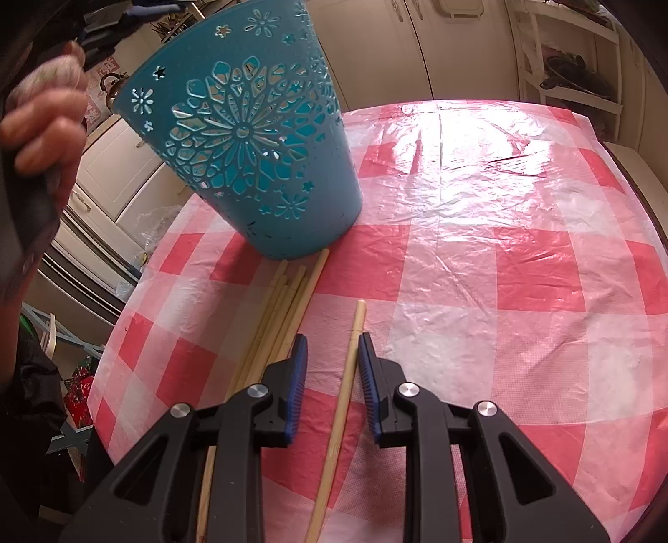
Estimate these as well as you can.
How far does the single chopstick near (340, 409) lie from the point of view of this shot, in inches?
Approximately 4.5 in

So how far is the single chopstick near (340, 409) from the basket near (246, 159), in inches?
Approximately 5.2 in

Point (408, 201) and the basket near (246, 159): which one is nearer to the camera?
The basket near (246, 159)

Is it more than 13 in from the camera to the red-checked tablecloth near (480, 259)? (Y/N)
N

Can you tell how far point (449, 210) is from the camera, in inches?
Approximately 6.2 in

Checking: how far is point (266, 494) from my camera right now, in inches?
Approximately 3.8 in

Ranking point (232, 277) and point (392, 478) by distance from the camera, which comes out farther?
Point (232, 277)

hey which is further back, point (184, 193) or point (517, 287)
Point (184, 193)

